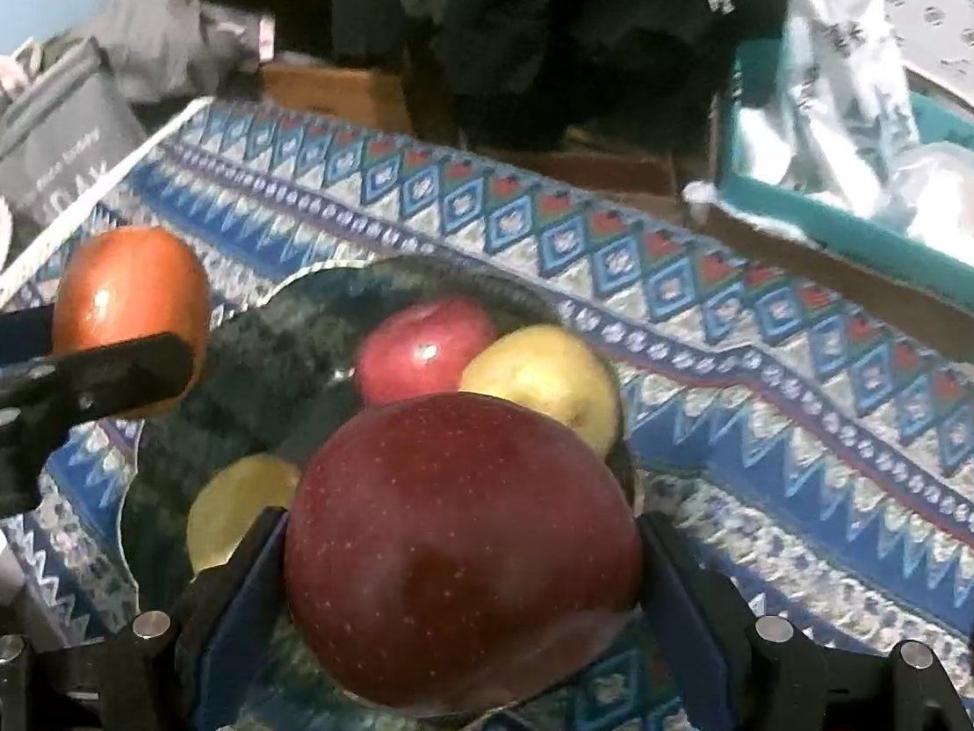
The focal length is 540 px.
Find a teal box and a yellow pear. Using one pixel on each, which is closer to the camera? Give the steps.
Teal box: at (887, 256), depth ≈ 33.4 cm
Yellow pear: at (545, 371), depth ≈ 18.3 cm
Compare the depths: 18.3 < 33.4
Answer: yellow pear
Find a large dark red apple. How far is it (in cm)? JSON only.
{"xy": [463, 549], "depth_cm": 8.0}
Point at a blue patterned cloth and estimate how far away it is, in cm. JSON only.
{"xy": [872, 494], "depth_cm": 21.7}
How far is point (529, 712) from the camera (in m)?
0.193
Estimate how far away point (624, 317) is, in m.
0.294
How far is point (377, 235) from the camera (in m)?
0.357
